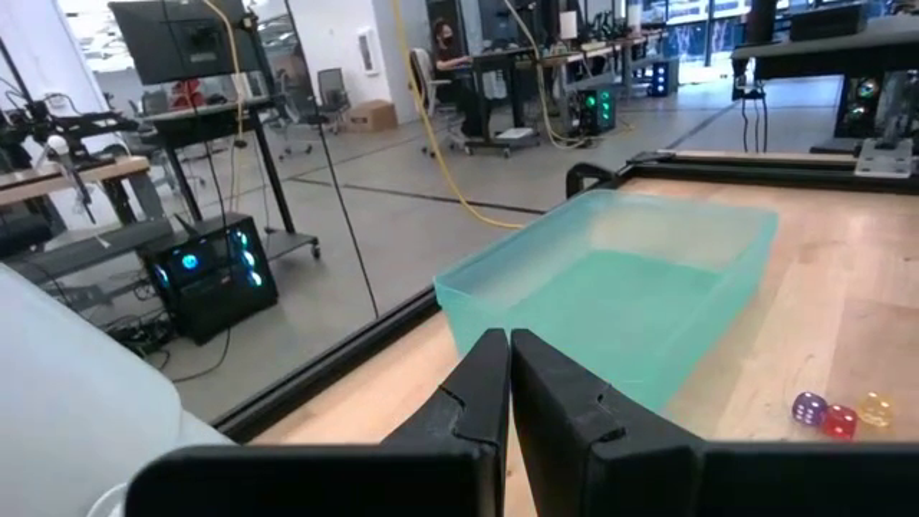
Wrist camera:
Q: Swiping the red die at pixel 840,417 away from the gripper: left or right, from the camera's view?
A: right
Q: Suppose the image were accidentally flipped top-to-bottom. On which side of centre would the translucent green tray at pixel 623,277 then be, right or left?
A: right
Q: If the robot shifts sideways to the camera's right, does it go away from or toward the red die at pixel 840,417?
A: toward
